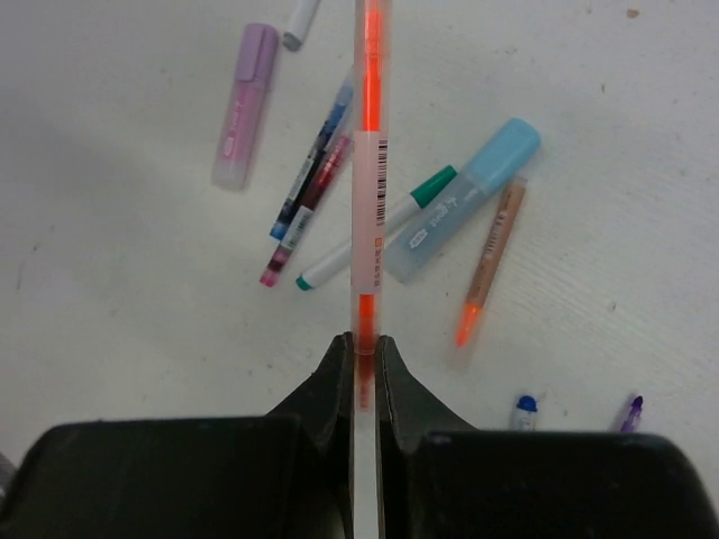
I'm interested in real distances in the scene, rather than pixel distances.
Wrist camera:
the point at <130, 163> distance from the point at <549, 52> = 30.6 cm
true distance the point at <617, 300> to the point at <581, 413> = 6.7 cm
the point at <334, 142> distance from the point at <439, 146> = 6.9 cm
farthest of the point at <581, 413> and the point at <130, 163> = The point at <130, 163>
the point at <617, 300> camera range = 24.8 cm
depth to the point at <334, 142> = 29.2 cm
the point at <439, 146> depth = 28.0 cm
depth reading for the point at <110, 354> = 32.8 cm
